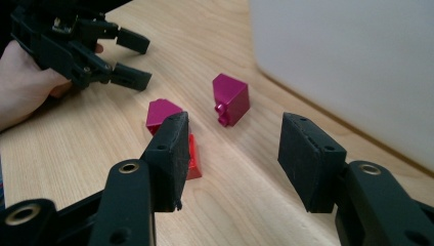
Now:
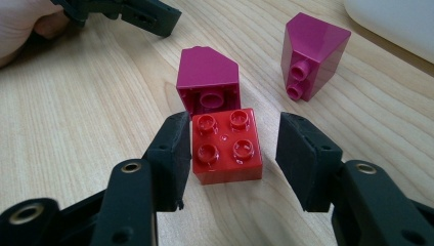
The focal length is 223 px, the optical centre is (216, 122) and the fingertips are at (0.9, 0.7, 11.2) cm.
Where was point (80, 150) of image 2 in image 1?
[86, 173]
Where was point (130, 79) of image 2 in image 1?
[118, 122]
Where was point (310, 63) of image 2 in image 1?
[224, 104]
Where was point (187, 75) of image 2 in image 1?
[154, 117]
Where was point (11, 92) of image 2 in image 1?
[32, 138]
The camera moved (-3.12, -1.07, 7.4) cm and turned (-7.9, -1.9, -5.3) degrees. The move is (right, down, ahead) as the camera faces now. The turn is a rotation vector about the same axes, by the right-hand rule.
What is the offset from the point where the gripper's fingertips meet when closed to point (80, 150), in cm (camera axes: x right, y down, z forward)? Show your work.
In image 1: (86, 173)
Lens distortion: small
Without the rotation = (86, 173) rotated by (7.9, 1.9, 5.3) degrees = (95, 129)
Disparity in y = 129 - 150 = -21 px
Pixels from centre = 129 - 122 = 7 px
Depth = (focal length × move down - pixels from centre × move ahead) / disparity = (223 × (-1.07) - 7 × 7.4) / (-21) = (-238.61 - 51.8) / (-21) = -290.41 / (-21) = 13.8 cm
Right of the camera = (x - centre x) × depth / focal length = (80 - 216) × 13.8 / 223 = -8.4 cm
Down from the camera = (y - centre y) × depth / focal length = (150 - 122) × 13.8 / 223 = 1.7 cm
From the fingertips = (right, down, depth) - fingertips = (-8.4, 1.7, 13.8) - (0.9, 0.7, 11.2) = (-9.3, 1.0, 2.6) cm
Would closing now pinch that exact spot? no
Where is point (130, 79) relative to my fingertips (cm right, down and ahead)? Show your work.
In image 1: (118, 122)
Lens distortion: small
Without the rotation = (118, 122) rotated by (7.9, 1.9, 5.3) degrees = (127, 83)
Disparity in y = 83 - 79 = 4 px, too small to triangulate
Depth ≈ 16.6 cm
Right of the camera = (x - centre x) × depth / focal length = (130 - 216) × 16.6 / 223 = -6.4 cm
Down from the camera = (y - centre y) × depth / focal length = (79 - 122) × 16.6 / 223 = -3.2 cm
From the fingertips = (right, down, depth) - fingertips = (-6.4, -3.2, 16.6) - (0.9, 0.7, 11.2) = (-7.3, -3.9, 5.4) cm
Would closing now pinch that exact spot? no
